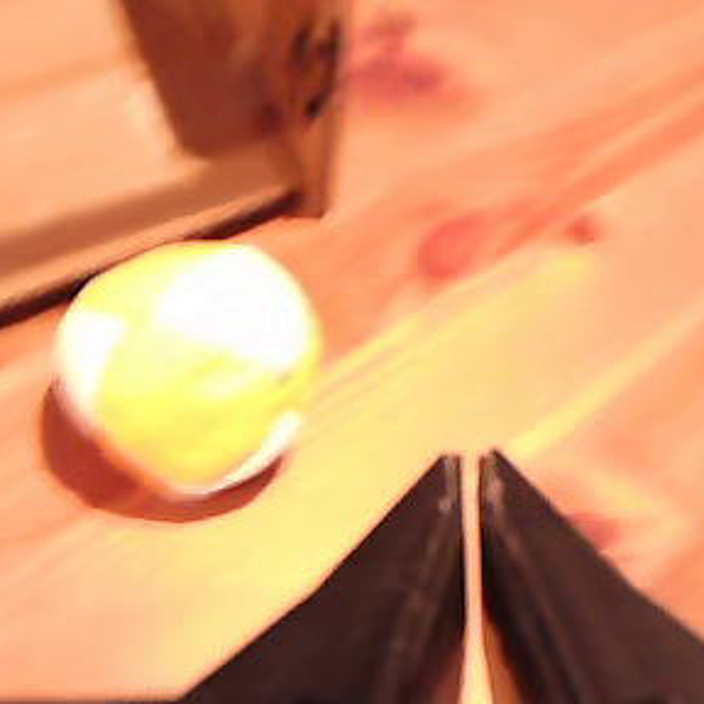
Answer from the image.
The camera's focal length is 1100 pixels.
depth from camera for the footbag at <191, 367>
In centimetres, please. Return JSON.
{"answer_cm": 22.1}
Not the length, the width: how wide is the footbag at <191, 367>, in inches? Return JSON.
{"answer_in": 2.1}
